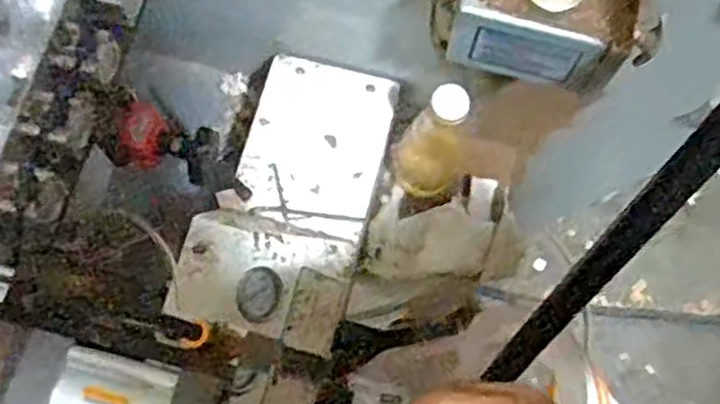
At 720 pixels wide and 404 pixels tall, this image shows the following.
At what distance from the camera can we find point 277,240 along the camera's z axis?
0.779 meters

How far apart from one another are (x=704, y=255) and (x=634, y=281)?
0.556ft

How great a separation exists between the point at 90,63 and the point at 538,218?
113.3 centimetres

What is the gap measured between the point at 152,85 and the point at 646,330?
1071 mm

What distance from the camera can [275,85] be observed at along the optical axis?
2.980ft

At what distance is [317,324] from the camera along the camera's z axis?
0.808 m

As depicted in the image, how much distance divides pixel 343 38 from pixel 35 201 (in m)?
0.380

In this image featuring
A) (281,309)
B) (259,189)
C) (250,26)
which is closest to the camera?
(281,309)

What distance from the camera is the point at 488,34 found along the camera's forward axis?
625 millimetres

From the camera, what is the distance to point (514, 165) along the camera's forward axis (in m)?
0.987

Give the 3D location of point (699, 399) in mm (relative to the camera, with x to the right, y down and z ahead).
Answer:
(664, 386, 1525)

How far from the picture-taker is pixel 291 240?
79.0cm

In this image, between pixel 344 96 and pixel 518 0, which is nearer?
pixel 518 0

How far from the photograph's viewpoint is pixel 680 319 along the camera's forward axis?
60.88 inches

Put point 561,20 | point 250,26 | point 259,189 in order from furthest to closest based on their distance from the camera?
1. point 250,26
2. point 259,189
3. point 561,20

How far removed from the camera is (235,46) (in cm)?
99.1

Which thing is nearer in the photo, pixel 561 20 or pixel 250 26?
pixel 561 20

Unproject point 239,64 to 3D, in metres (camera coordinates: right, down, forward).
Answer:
(-0.156, -0.178, 1.008)

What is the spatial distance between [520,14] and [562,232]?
1070 mm

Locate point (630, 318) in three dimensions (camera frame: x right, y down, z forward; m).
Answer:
(0.537, 0.231, 1.547)

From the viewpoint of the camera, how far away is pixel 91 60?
27.30 inches

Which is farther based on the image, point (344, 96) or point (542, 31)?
point (344, 96)
